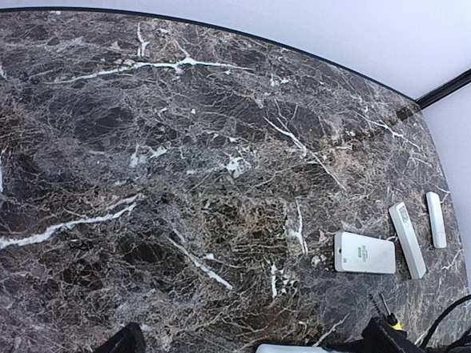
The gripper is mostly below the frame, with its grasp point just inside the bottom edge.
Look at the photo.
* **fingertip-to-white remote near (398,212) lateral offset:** Right: 26.3cm
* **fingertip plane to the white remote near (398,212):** 32.8cm
